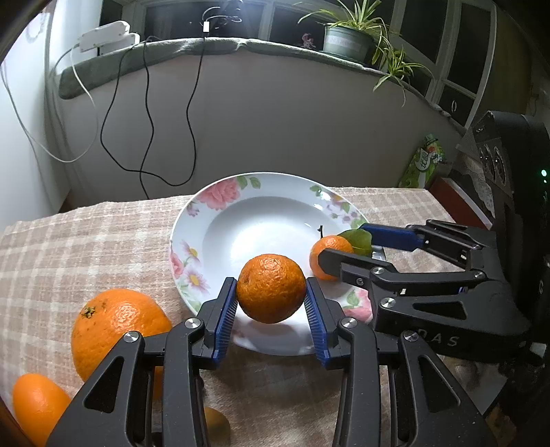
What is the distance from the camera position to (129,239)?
0.176 m

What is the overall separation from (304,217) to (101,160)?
1.605 feet

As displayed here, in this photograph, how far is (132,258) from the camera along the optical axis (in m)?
0.163

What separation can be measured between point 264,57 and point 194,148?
267 mm

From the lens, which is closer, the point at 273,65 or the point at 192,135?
the point at 273,65

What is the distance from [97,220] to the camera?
0.180 meters

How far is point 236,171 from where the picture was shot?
0.544 meters

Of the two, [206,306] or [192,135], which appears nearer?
[206,306]

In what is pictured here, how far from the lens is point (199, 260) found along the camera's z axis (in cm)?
15.2

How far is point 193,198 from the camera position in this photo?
17.7 centimetres

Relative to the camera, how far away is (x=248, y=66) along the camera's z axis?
35.0 cm

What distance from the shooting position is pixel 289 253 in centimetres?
19.0

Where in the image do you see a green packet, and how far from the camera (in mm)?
(426, 162), 636 mm

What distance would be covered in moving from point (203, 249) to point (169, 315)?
60 millimetres

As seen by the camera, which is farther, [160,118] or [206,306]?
[160,118]

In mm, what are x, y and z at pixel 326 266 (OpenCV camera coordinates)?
(38, 26, 141)

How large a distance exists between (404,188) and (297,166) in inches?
12.67

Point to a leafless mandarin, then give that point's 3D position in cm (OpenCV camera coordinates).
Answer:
[270,282], at (-0.1, 2.6, 10.1)

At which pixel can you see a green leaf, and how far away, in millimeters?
(360, 241), 159 millimeters

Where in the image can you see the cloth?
(86, 241)

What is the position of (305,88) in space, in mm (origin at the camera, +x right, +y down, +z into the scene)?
(81, -333, 420)
